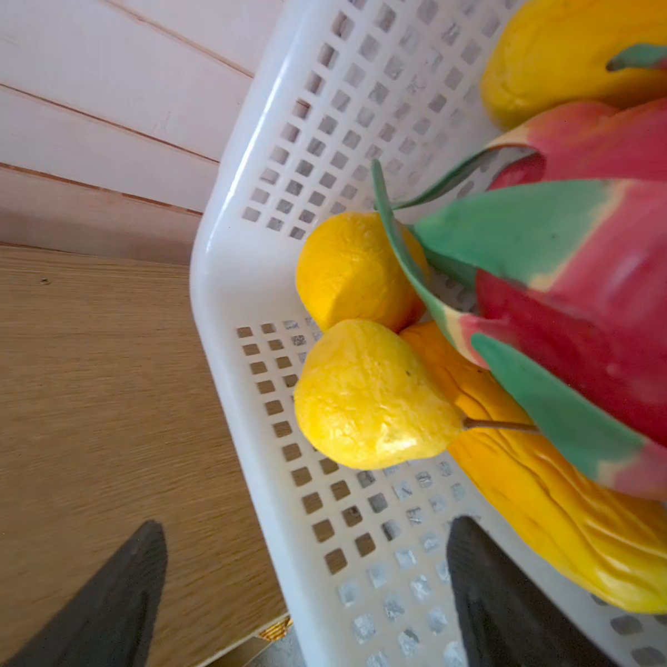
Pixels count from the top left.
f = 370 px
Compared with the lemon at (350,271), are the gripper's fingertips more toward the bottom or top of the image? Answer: bottom
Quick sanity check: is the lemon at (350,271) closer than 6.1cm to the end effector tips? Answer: no
